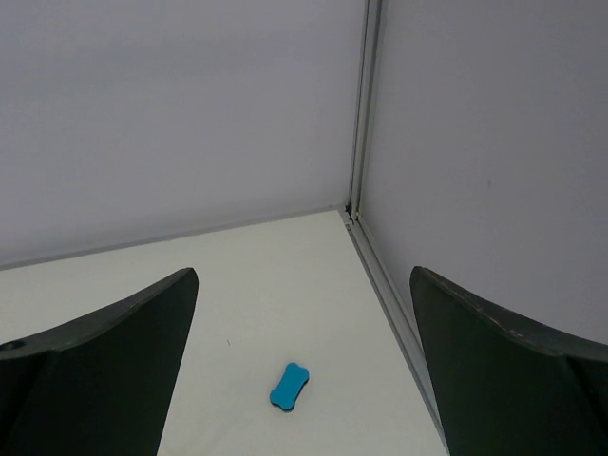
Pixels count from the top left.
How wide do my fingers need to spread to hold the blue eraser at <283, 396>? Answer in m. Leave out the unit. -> 0.036
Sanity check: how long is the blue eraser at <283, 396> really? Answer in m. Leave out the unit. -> 0.070
